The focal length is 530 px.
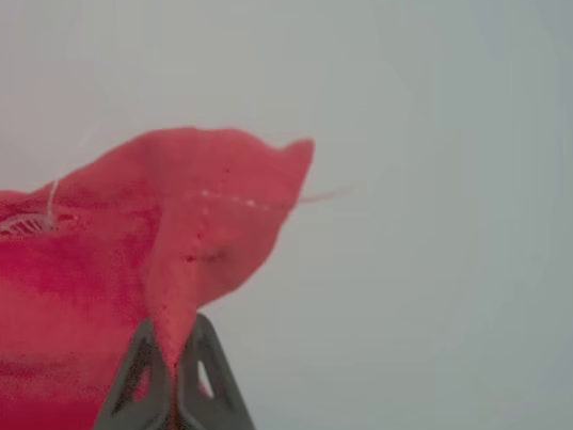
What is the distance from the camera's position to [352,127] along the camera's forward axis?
1.048 feet

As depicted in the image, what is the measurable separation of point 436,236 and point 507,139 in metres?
0.065

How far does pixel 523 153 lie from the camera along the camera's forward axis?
1.079 feet

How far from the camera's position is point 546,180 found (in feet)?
1.092

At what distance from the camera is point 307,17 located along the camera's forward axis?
11.77 inches

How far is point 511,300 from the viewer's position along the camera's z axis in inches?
14.10

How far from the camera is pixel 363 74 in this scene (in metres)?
0.310

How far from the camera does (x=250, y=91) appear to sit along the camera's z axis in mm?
309

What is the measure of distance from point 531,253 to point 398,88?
12.7 cm

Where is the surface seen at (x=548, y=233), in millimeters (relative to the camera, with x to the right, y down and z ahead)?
(147, 11, 343)

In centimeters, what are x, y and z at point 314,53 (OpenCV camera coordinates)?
(1.4, -8.9, 30.5)

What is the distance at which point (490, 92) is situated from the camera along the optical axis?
31.9 cm

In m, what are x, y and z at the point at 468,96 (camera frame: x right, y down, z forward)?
(0.096, -0.064, 0.319)

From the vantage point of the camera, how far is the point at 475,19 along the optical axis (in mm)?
308
